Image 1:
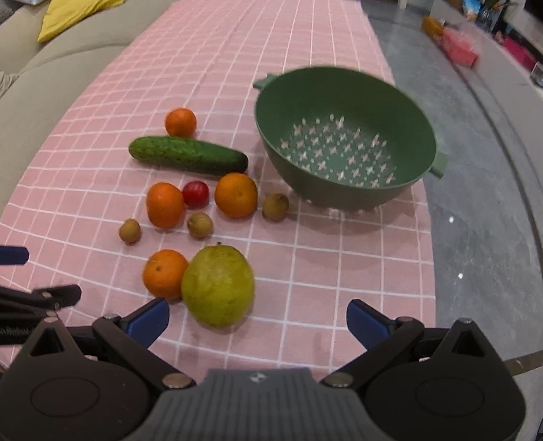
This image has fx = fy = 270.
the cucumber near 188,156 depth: 29.3 cm
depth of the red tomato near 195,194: 28.1 cm
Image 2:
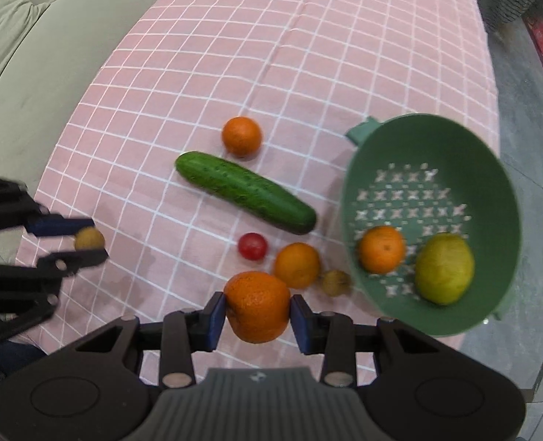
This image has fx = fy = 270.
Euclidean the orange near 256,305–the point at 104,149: 31.9 cm
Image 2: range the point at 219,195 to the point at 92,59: 39.5 cm
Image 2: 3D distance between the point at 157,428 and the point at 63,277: 13.0 cm
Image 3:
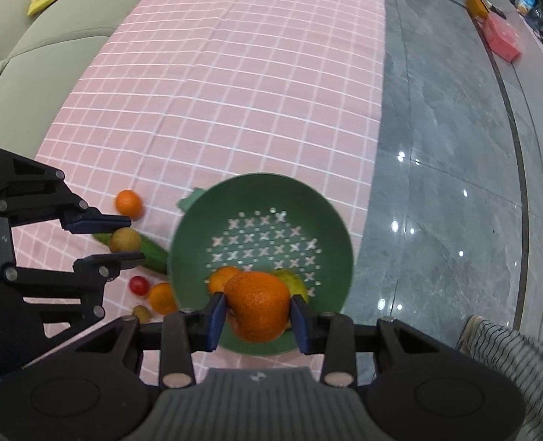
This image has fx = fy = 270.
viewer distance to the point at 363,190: 37.5 cm
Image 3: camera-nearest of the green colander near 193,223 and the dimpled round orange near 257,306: the dimpled round orange
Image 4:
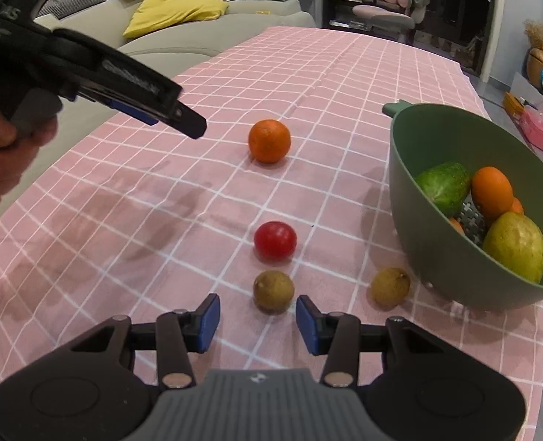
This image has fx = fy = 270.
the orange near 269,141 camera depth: 24.9 cm
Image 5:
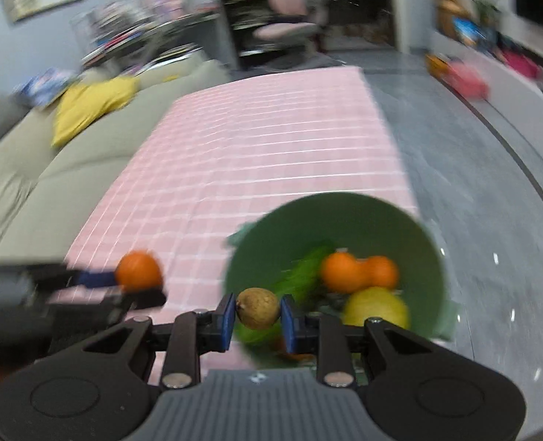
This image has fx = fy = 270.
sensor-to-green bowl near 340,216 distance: 29.4 cm
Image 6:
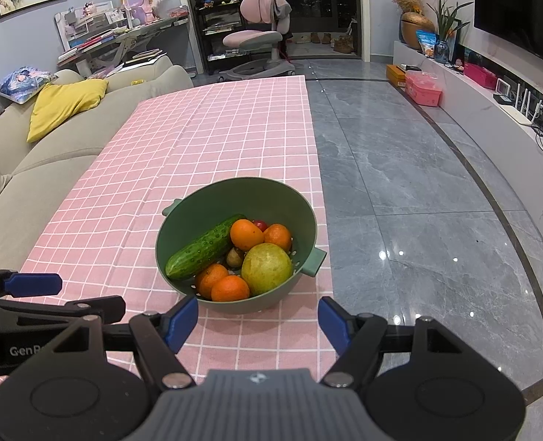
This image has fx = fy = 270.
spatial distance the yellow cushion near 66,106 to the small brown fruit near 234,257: 129.7 cm
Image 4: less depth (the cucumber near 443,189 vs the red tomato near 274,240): the cucumber
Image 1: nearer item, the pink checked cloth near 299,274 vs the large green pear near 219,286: the large green pear
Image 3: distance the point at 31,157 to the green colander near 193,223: 44.9 cm
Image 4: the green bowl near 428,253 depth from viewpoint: 14.7 cm
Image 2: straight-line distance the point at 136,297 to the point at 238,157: 19.6 cm
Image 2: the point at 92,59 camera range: 35.8 cm
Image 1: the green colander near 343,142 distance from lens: 34.4 cm
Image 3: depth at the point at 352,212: 36.8 cm
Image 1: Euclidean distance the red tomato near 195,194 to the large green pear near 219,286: 12.1 cm
